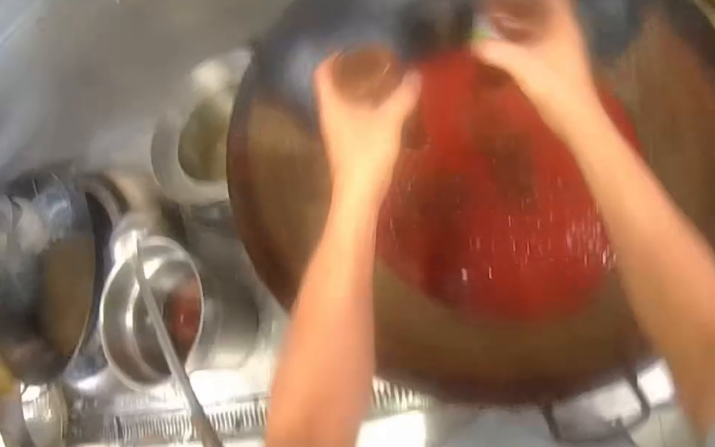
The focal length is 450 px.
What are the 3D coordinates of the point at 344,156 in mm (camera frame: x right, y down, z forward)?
(-11, -57, 384)

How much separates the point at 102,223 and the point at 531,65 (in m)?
0.852

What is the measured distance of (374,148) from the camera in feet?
1.235

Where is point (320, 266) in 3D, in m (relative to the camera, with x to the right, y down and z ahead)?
(-0.031, 0.036, 0.372)

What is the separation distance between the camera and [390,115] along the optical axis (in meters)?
0.379

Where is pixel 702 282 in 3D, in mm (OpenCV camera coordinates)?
(259, 38, 265)

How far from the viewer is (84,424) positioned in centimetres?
87.9

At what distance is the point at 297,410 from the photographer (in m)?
0.318

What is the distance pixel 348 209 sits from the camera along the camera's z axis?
0.374 m

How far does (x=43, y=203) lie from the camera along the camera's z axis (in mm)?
855

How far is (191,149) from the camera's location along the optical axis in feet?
2.955

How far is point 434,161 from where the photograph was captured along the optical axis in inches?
24.28

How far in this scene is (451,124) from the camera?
611mm
